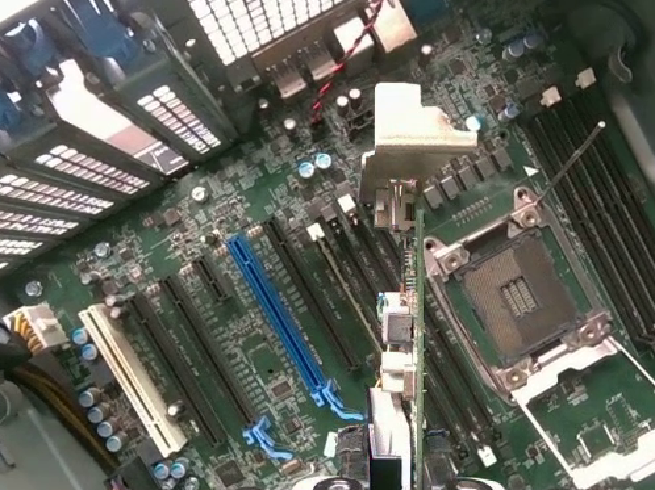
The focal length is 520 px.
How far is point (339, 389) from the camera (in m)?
0.277
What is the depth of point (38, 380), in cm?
25.0
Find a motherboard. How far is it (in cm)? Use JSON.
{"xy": [234, 288], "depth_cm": 27.3}
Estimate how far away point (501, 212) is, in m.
0.276
